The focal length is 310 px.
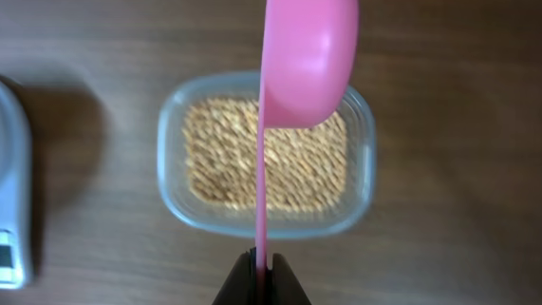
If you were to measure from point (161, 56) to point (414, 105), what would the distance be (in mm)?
251

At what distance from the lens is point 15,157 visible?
289mm

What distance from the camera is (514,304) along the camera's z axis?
289mm

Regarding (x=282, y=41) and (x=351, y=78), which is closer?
(x=282, y=41)

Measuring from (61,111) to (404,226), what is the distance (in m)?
0.362

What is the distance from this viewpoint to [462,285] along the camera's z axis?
0.291 metres

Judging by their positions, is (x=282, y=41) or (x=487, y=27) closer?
(x=282, y=41)

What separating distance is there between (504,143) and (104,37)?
404 mm

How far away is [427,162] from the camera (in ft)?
0.963

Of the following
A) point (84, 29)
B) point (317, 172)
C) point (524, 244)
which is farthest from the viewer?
point (84, 29)

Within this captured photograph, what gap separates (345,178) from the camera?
0.260 meters

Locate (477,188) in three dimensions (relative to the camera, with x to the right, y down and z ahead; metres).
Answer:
(0.194, 0.034, 0.291)

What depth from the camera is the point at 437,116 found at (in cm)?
29.4

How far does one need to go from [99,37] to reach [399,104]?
12.08 inches

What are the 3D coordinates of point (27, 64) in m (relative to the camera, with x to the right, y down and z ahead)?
(-0.255, -0.092, 0.312)

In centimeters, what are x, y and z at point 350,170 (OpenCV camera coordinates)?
(6.6, 1.5, 25.9)

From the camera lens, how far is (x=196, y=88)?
231 millimetres

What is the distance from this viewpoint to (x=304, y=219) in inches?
9.65

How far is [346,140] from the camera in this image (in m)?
0.260

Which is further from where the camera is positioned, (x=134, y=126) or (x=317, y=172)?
(x=134, y=126)

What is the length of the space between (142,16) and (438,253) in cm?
37.0

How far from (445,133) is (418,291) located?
0.152 m

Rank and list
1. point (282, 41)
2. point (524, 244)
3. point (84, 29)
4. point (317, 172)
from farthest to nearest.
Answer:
point (84, 29) → point (524, 244) → point (317, 172) → point (282, 41)
